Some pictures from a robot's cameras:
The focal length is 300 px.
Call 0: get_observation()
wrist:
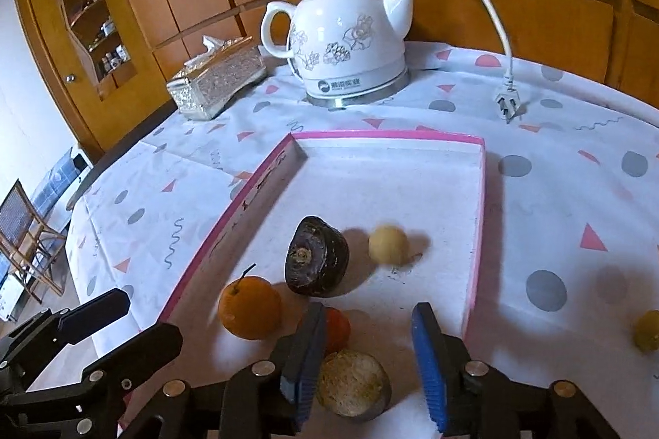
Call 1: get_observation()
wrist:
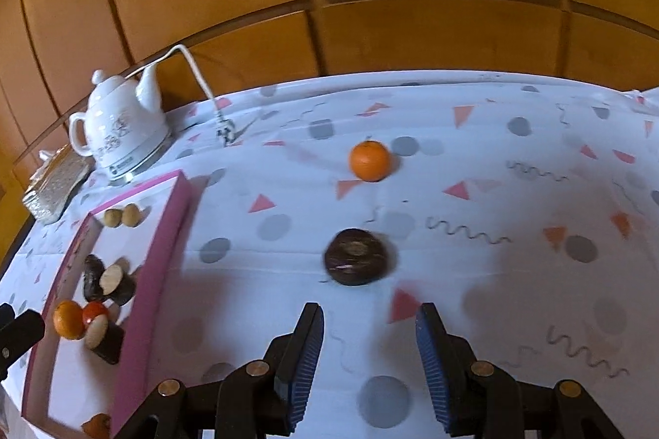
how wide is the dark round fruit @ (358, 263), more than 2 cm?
yes
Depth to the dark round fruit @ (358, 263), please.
Estimated at 19.5 cm.
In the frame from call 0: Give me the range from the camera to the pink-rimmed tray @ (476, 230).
17.9 cm from the camera.
